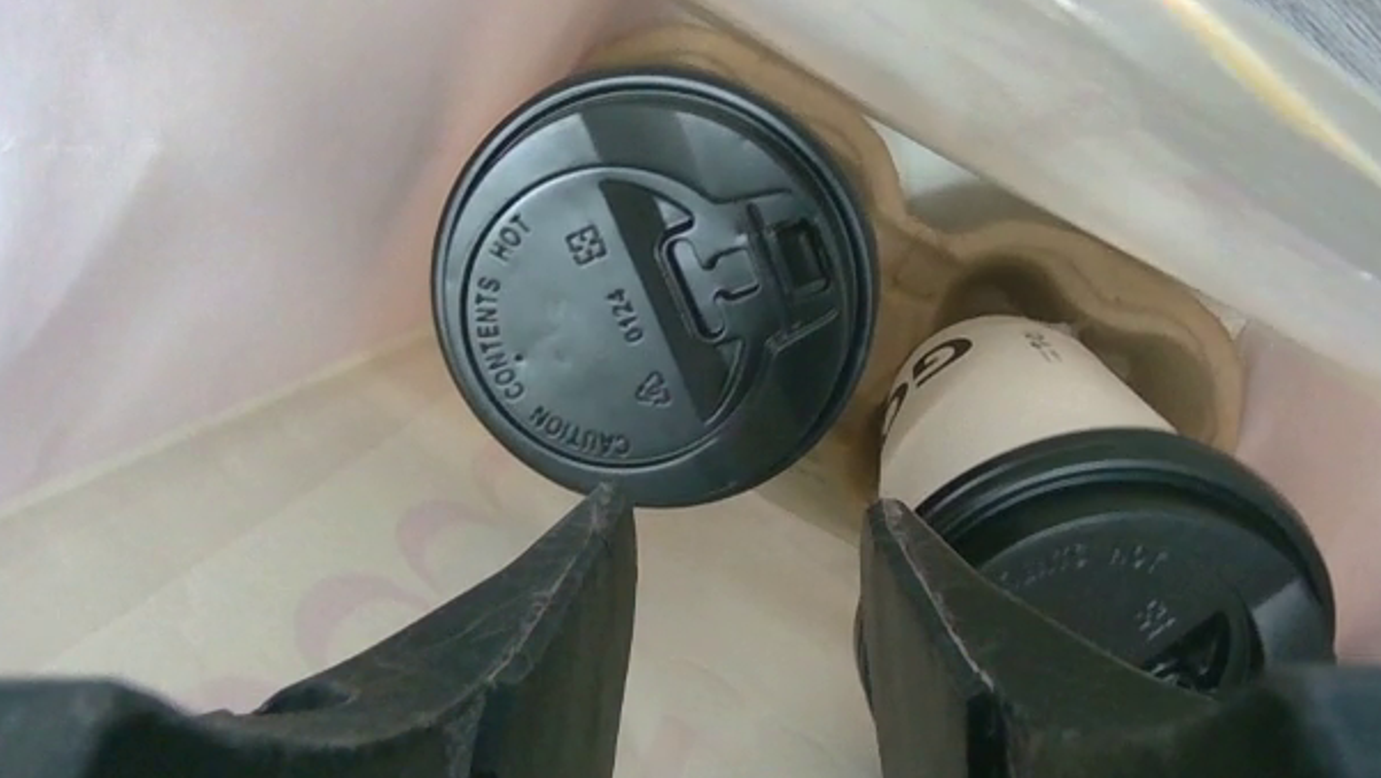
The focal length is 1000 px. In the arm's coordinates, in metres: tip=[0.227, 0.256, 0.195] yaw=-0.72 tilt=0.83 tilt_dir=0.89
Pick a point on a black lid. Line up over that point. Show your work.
Black lid: at (732, 356)
Spot straight below the gripper: (758, 472)
Offset right in the picture ≈ -0.005 m
Offset up in the picture ≈ 0.024 m
Picture right, in the arm's axes = (cos(yaw), sin(yaw)) = (cos(-0.72), sin(-0.72)) = (0.752, -0.659)
Picture up, in the arm's axes = (-sin(yaw), cos(yaw)) = (0.659, 0.752)
Move = offset right · picture right + offset up · picture up = -0.005 · (0.752, -0.659) + 0.024 · (0.659, 0.752) = (0.012, 0.021) m
New position = tip + move = (0.227, 0.256) + (0.012, 0.021) = (0.239, 0.277) m
Length of the move = √(0.012² + 0.021²) = 0.024 m
Lined up before the move (within 0.02 m)? 0.024 ≥ 0.02, so no
